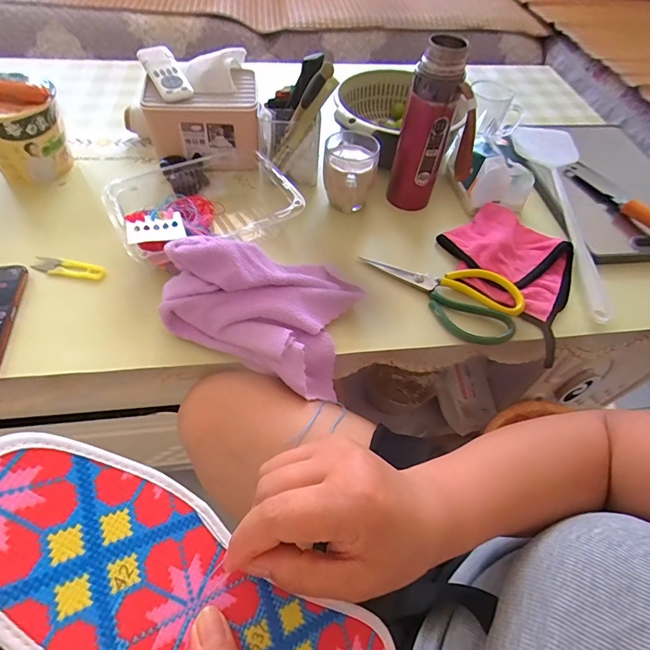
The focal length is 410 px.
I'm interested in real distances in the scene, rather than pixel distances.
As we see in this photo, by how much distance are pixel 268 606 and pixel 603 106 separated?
148.2cm

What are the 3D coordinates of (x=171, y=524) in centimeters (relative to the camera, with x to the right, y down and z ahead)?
(-8.1, 10.4, 21.3)

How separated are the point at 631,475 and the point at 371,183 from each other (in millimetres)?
451

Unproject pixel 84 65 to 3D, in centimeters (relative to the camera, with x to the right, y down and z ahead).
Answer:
(-49.9, -53.8, 84.2)

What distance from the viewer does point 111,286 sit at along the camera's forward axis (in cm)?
51.2

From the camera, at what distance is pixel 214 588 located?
21.3 centimetres

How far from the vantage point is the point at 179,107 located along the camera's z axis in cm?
57.7

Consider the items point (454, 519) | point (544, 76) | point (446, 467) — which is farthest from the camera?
point (544, 76)

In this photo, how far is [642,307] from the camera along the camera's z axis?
53.1 cm

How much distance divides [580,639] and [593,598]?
0.02m

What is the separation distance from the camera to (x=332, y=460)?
0.22 meters

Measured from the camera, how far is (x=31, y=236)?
0.56 meters

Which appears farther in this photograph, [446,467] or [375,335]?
[375,335]

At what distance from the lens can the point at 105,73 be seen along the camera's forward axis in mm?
830

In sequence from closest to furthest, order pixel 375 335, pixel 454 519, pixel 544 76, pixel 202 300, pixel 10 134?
pixel 454 519, pixel 202 300, pixel 375 335, pixel 10 134, pixel 544 76

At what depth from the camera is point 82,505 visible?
0.625 ft

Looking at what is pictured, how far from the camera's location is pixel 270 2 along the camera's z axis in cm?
133.4

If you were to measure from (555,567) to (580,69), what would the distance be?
5.244 ft

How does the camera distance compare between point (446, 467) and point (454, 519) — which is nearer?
point (454, 519)

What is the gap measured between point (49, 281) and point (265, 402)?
316mm

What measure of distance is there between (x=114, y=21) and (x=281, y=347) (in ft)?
4.13

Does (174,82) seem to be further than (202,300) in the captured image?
Yes

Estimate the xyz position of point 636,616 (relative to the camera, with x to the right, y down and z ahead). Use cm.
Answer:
(16.4, 15.3, 21.3)
